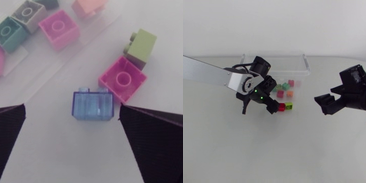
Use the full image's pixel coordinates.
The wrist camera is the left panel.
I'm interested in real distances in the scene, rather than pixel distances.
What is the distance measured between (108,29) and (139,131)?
0.417 feet

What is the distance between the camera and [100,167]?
0.135m

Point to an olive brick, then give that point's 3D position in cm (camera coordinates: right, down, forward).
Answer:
(141, 45), at (4.5, -3.9, 13.1)

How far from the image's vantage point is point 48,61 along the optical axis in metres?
0.163

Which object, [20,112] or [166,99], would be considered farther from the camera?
[166,99]

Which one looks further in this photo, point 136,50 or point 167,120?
point 136,50

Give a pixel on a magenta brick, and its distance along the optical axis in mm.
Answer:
(122, 79), 138 mm

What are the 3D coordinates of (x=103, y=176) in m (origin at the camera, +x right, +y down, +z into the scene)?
(0.014, 0.079, 0.132)

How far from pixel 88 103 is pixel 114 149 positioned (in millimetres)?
53

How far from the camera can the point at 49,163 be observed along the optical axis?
0.136 m

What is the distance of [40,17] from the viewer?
15.8cm

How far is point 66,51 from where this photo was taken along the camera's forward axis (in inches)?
6.50

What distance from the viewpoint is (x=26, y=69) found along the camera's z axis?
16.1cm

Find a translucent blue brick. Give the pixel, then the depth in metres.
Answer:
[92,105], 0.121 metres

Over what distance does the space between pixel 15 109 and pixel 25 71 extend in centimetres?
8.2

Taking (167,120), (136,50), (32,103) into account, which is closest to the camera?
(167,120)

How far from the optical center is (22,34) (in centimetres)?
15.6

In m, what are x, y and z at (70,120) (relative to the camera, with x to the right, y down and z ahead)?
(-0.019, 0.028, 0.147)

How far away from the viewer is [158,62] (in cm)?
15.9
